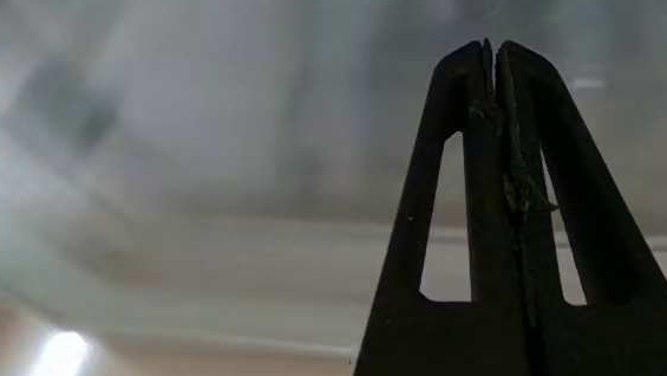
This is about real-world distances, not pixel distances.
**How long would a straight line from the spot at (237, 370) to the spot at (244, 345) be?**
1.1 centimetres

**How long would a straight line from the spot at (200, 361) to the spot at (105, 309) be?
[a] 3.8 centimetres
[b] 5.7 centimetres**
b

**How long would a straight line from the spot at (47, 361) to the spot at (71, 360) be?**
1.2 centimetres

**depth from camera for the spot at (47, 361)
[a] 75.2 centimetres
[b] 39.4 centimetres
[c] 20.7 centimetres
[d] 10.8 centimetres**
b

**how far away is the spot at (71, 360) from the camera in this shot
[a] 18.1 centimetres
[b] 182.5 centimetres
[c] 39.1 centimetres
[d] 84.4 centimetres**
c

